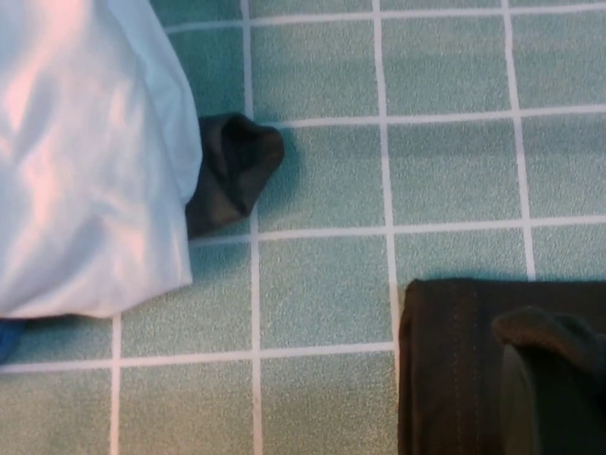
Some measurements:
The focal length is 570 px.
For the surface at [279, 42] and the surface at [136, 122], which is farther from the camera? The surface at [279, 42]
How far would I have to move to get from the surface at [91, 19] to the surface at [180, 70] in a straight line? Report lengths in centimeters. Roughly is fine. Around 3 centimeters
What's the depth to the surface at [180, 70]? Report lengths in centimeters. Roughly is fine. Around 18 centimeters
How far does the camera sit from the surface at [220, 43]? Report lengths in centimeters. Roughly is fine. Around 21 centimeters
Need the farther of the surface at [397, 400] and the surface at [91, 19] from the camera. The surface at [397, 400]
